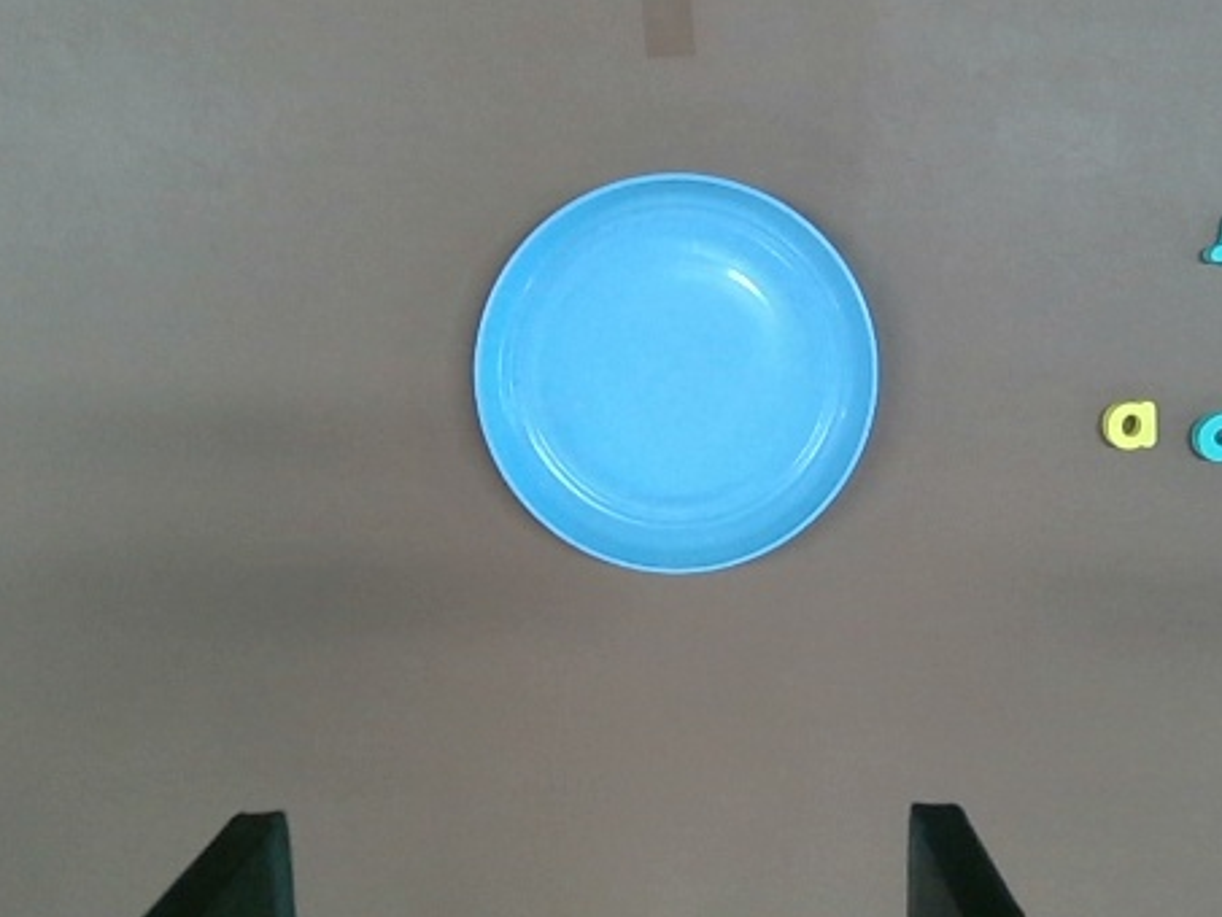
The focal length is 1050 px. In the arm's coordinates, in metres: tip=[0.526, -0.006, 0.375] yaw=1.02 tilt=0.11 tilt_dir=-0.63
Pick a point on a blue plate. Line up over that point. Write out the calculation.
Blue plate: at (675, 370)
Where the gripper would land: (657, 411)
Gap right in the image ≈ 0.009 m
Gap up in the image ≈ 0.021 m
Image right, in the arm's axes = (cos(yaw), sin(yaw)) = (cos(1.02), sin(1.02)) = (0.523, 0.852)
Image up, in the arm's axes = (-sin(yaw), cos(yaw)) = (-0.852, 0.523)
Move = gap right × image right + gap up × image up = 0.009 × (0.523, 0.852) + 0.021 × (-0.852, 0.523) = (-0.013, 0.019) m
New position = tip + move = (0.526, -0.006) + (-0.013, 0.019) = (0.513, 0.013) m
Distance to move = √((-0.013)² + 0.019²) = 0.023 m
Lined up before the move (within 0.02 m)? 0.023 ≥ 0.02, so no
